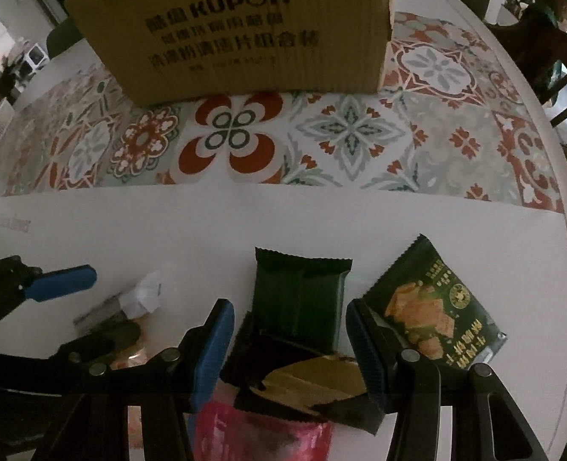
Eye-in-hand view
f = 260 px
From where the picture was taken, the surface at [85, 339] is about 3.8 inches away.
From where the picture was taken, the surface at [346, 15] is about 4.5 inches away.
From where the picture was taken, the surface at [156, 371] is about 2.6 inches away.
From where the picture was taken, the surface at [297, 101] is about 7.4 inches away.
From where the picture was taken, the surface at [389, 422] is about 4.3 inches away.
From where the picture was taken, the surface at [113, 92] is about 10.0 inches away.
